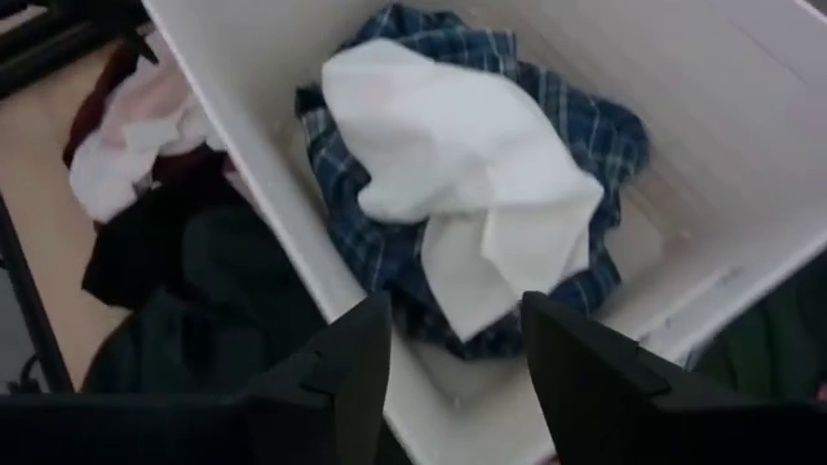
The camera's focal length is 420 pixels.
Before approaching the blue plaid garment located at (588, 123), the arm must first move 13.4 cm to the right and 2.1 cm up.
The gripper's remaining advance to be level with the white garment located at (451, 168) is 19.6 cm.
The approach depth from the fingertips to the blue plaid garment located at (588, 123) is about 25.9 cm.
